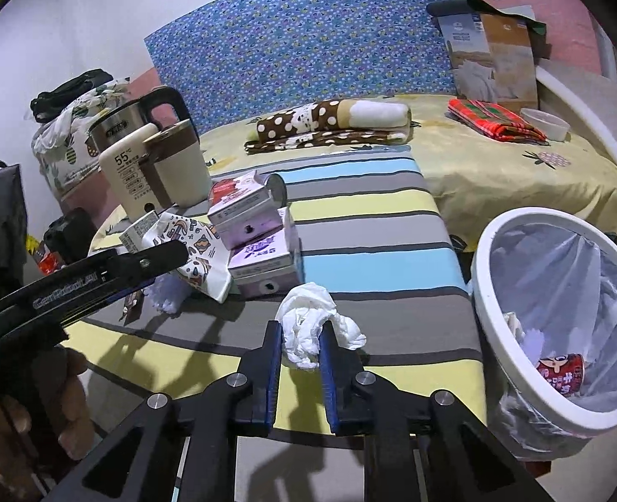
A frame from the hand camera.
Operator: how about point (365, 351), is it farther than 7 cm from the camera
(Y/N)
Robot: Y
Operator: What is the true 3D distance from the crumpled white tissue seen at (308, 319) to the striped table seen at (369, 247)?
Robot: 12.3 cm
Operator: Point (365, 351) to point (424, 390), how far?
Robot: 4.6 cm
